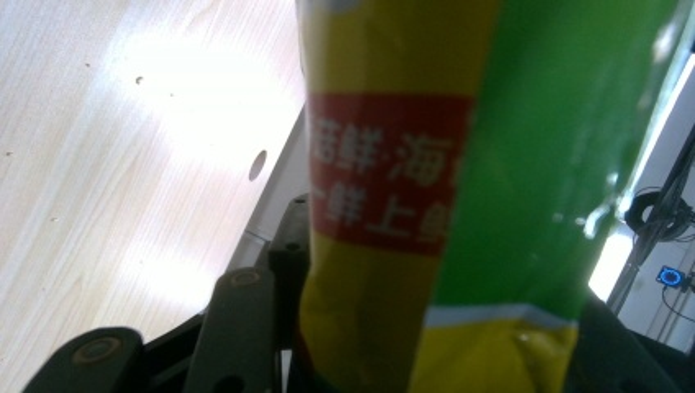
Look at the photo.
distance camera point (113, 30)
[millimetres] roughly 190 mm
Tell me the distance from the camera to point (556, 161). [millimetres] roughly 51 mm
Quick one: point (56, 156) or point (40, 334), which is farther out from the camera? point (40, 334)
